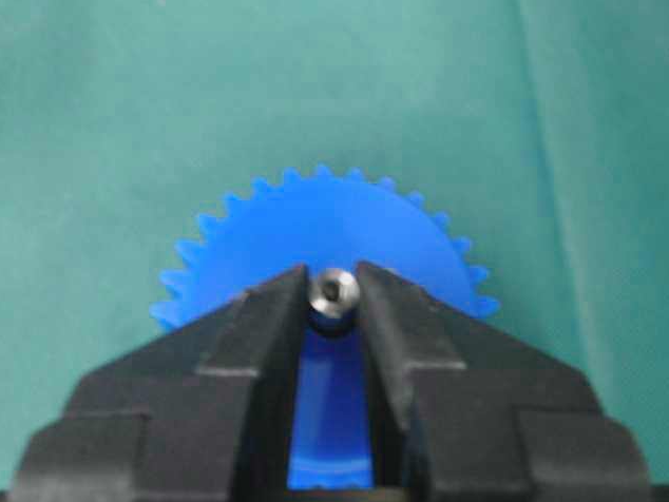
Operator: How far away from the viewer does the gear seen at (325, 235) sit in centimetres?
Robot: 17.6 centimetres
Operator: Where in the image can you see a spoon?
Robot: not in this picture
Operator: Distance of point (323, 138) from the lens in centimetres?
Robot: 20.8 centimetres
